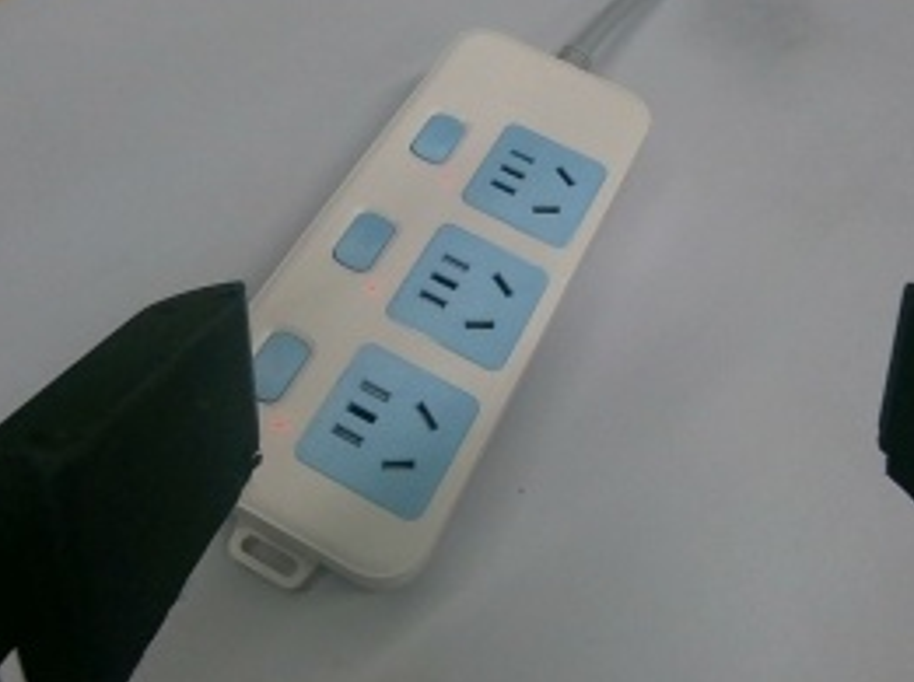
Give an estimate of the overall length of the power strip. Reply in plain English.
Roughly 17.3 centimeters at its longest.
Measure the width of the power strip from the image. Reply in plain English.
6.8 centimeters wide.
Report the depth value at the power strip. Reply in plain English.
Depth: 20.0 centimeters.
